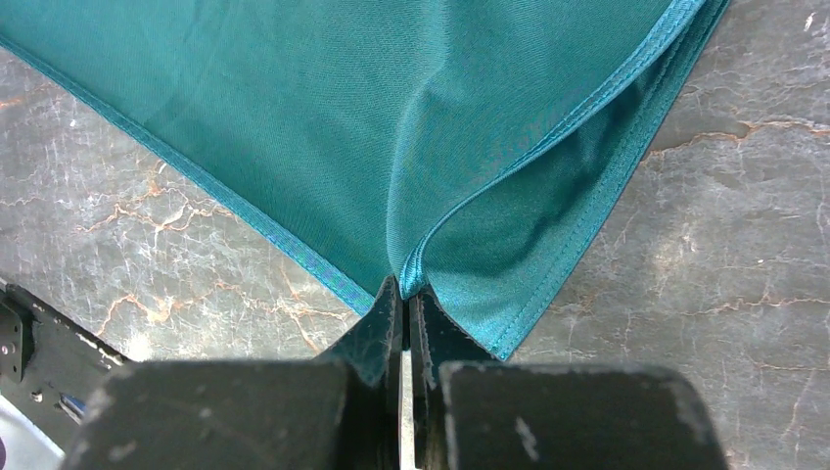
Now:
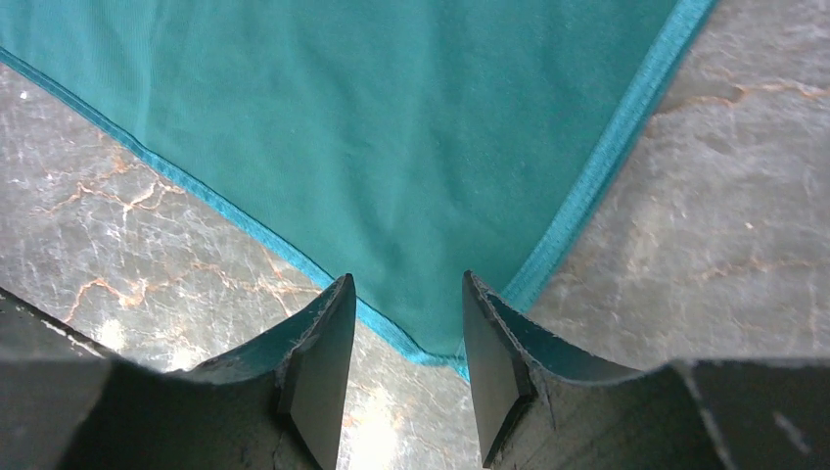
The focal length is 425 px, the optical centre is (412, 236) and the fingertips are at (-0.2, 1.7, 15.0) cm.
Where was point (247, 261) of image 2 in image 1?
[266, 283]
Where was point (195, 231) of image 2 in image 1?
[219, 252]
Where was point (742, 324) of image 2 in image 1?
[756, 361]
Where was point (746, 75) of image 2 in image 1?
[753, 112]
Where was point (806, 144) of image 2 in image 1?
[816, 180]
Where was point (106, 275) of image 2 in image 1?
[136, 292]
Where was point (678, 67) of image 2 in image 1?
[683, 102]
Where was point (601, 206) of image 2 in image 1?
[607, 236]
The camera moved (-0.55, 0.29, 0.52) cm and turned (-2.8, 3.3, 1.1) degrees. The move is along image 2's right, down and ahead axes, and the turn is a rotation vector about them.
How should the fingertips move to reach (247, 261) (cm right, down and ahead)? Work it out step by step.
Match in image 1: (266, 283)
Lens distortion: small
Corrected for the turn = (266, 283) rotated by (2.8, -3.3, -1.1) degrees = (240, 266)
Disparity in x = 240 - 247 = -7 px, too small to triangulate
Estimated depth ≈ 23.5 cm
Right of the camera = (x - centre x) * depth / focal length = (247 - 412) * 23.5 / 425 = -9.1 cm
Down from the camera = (y - centre y) * depth / focal length = (261 - 236) * 23.5 / 425 = 1.4 cm
Offset = (right, down, depth) - fingertips = (-9.1, 1.4, 23.5) - (-0.2, 1.7, 15.0) = (-8.9, -0.3, 8.5) cm
Between the fingers? no
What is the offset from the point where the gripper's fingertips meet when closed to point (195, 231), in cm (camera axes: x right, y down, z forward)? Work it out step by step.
Match in image 1: (219, 252)
Lens distortion: small
Corrected for the turn = (219, 252) rotated by (2.8, -3.3, -1.1) degrees = (189, 235)
Disparity in x = 189 - 195 = -6 px, too small to triangulate
Estimated depth ≈ 24.8 cm
Right of the camera = (x - centre x) * depth / focal length = (195 - 412) * 24.8 / 425 = -12.7 cm
Down from the camera = (y - centre y) * depth / focal length = (231 - 236) * 24.8 / 425 = -0.3 cm
Offset = (right, down, depth) - fingertips = (-12.7, -0.3, 24.8) - (-0.2, 1.7, 15.0) = (-12.5, -2.0, 9.8) cm
Between the fingers? no
